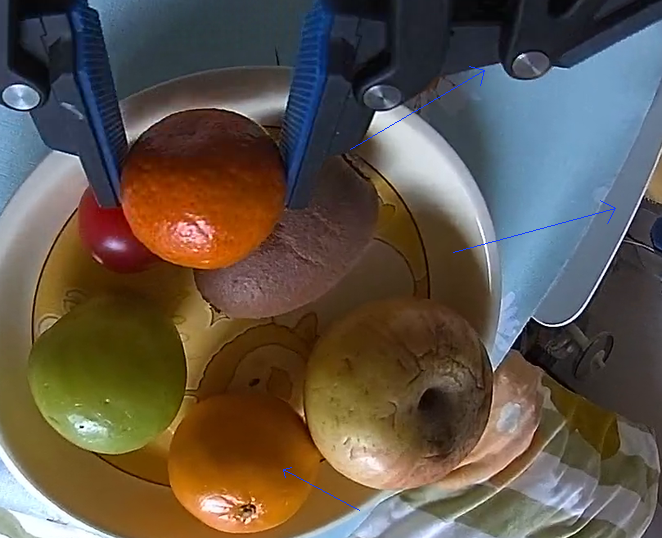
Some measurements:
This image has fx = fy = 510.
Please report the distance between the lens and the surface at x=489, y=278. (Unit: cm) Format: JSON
{"value_cm": 19.2}

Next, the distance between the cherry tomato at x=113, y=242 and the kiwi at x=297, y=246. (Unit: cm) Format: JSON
{"value_cm": 5.3}

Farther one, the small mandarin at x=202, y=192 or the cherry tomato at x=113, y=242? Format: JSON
{"value": "cherry tomato"}

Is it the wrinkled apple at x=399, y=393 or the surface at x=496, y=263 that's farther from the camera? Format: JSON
{"value": "surface at x=496, y=263"}

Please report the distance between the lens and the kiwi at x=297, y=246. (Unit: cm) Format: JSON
{"value_cm": 14.6}

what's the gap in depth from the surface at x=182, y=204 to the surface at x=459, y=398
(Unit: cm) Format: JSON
{"value_cm": 7.1}

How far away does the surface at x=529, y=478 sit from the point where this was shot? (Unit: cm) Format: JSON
{"value_cm": 65.6}

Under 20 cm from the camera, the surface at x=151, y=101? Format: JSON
{"value": true}

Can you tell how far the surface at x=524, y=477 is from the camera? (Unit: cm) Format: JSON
{"value_cm": 65.4}

